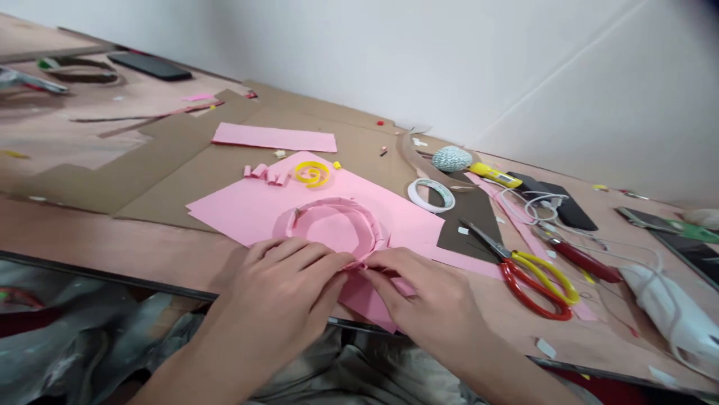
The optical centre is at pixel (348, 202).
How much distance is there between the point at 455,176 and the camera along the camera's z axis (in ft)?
1.419

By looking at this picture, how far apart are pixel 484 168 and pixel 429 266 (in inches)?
16.85

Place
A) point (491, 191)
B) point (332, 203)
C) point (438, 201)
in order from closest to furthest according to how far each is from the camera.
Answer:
point (332, 203), point (438, 201), point (491, 191)

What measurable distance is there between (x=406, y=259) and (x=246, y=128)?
15.09 inches

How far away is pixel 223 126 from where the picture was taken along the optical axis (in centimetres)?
32.2

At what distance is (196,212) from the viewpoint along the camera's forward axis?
0.215 m

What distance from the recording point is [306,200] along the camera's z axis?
10.16 inches

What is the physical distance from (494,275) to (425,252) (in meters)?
0.116

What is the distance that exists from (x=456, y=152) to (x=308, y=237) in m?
0.371

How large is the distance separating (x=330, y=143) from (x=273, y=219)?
232 mm

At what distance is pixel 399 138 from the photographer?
441mm

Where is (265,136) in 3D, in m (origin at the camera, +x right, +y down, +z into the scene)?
(-0.150, -0.158, 0.322)

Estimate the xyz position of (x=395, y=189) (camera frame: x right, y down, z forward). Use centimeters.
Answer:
(8.7, -3.0, 32.2)

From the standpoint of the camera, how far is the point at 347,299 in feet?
0.633

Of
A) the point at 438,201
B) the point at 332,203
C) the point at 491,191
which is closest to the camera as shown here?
the point at 332,203

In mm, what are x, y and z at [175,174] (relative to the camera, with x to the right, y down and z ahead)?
(-235, -49, 242)

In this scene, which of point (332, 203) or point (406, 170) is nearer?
point (332, 203)

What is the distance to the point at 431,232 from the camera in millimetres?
278

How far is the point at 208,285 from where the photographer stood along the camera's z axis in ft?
0.577

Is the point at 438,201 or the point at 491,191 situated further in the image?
the point at 491,191

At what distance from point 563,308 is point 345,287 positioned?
312mm

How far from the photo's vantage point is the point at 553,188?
47.2cm
